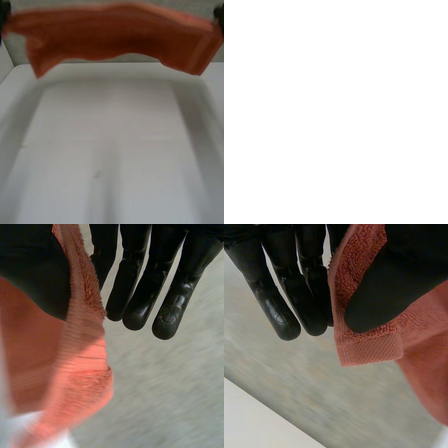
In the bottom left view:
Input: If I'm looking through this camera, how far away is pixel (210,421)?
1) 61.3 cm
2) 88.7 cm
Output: 1)
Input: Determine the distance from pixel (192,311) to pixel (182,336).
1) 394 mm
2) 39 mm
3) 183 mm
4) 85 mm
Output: 4)
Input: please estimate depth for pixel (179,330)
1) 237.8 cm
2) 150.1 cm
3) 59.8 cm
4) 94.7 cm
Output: 3)
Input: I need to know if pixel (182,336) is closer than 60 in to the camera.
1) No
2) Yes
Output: 2)
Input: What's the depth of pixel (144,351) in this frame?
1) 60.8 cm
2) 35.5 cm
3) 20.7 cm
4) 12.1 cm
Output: 1)
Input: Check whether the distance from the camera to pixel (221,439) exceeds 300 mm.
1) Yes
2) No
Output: 1)
